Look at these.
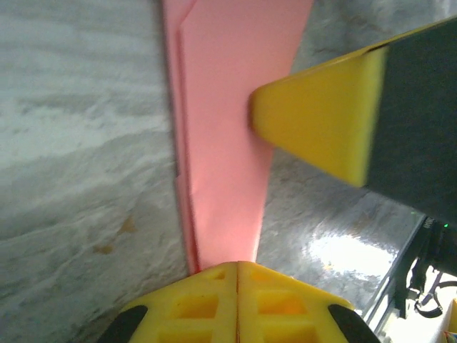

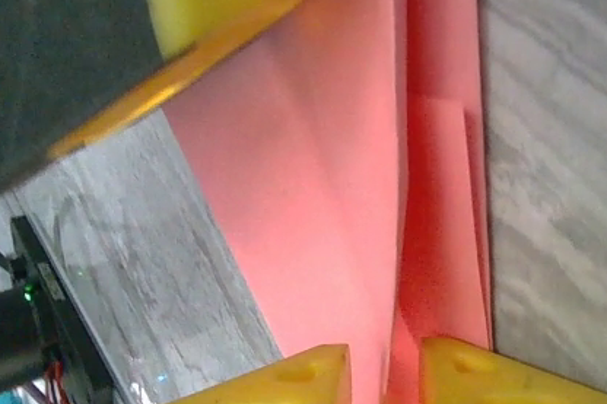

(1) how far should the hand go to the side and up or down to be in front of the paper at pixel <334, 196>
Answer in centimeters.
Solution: Left 0.9 cm, then up 1.8 cm
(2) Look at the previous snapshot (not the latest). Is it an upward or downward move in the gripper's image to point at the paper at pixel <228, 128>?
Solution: Up
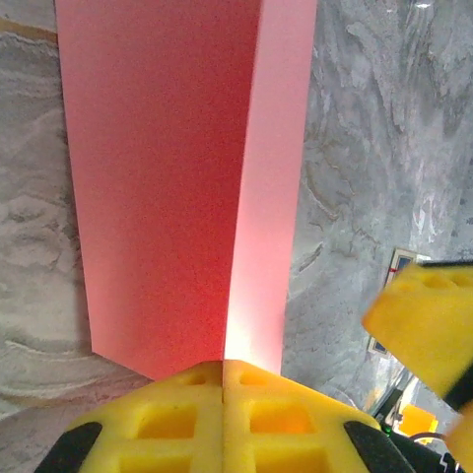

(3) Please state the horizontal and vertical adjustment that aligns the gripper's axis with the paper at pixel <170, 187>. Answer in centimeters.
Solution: Left 1.0 cm, then up 4.9 cm
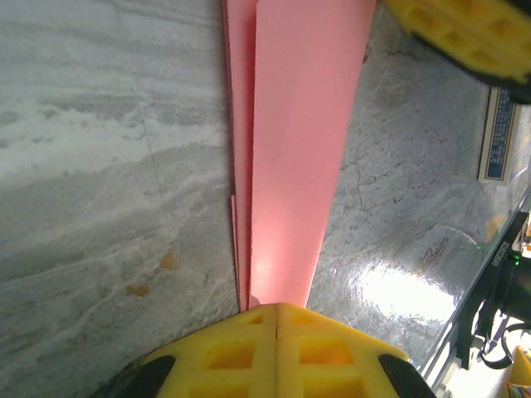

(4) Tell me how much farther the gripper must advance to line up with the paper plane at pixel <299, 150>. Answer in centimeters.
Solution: About 1.8 cm
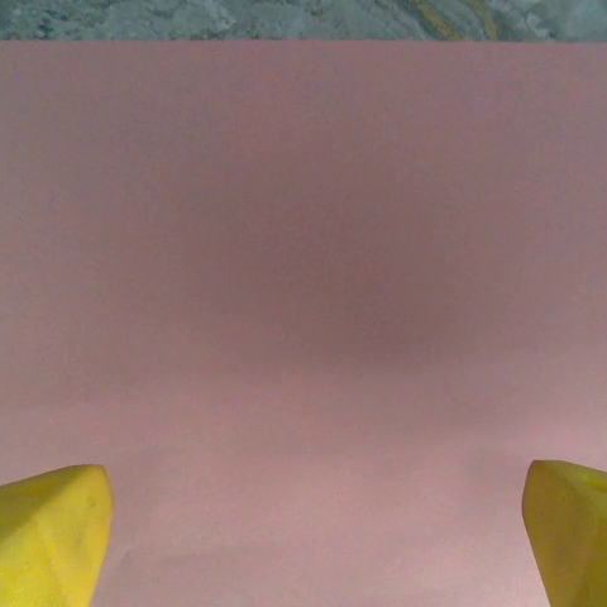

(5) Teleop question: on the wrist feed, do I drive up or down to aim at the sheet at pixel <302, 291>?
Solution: Up
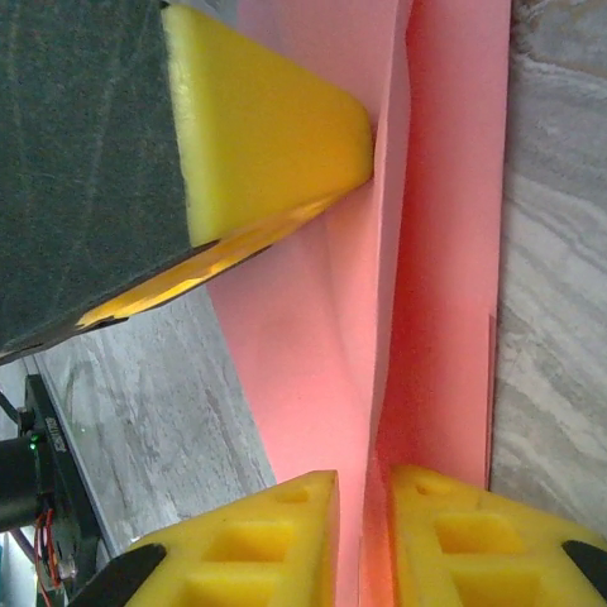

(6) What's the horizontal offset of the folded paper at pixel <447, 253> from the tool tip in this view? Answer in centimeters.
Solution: Right 1.5 cm
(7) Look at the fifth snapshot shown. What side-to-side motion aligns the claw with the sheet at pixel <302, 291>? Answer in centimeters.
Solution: Left 0.3 cm
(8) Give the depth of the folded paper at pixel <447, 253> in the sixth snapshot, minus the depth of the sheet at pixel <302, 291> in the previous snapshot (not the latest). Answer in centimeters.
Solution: -2.4 cm
